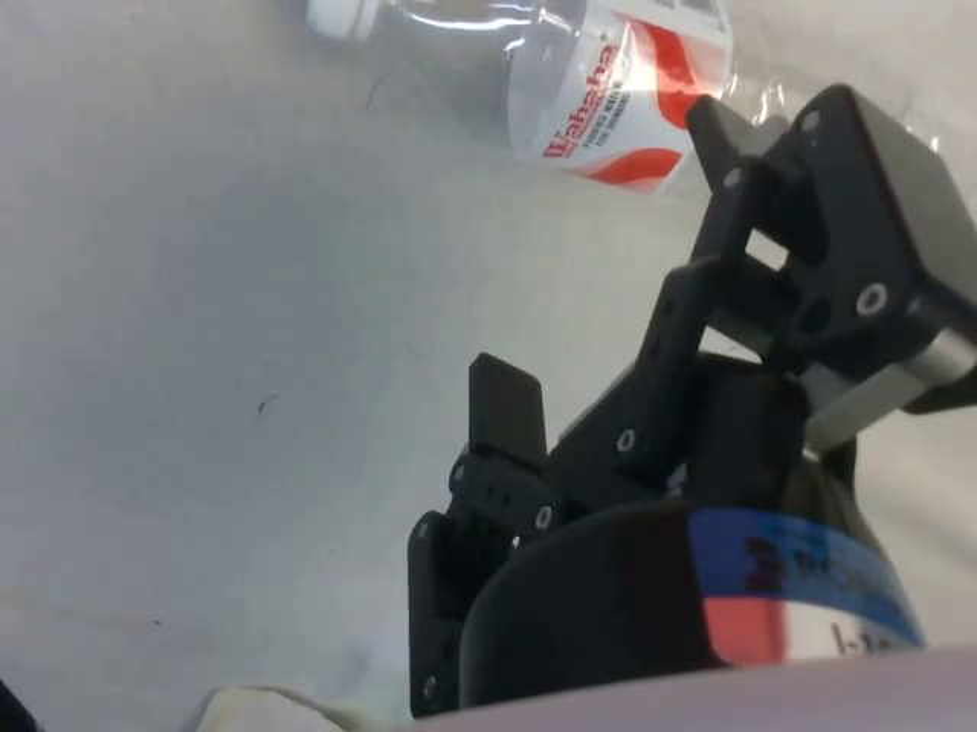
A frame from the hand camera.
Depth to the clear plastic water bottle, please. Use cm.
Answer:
27.2 cm.
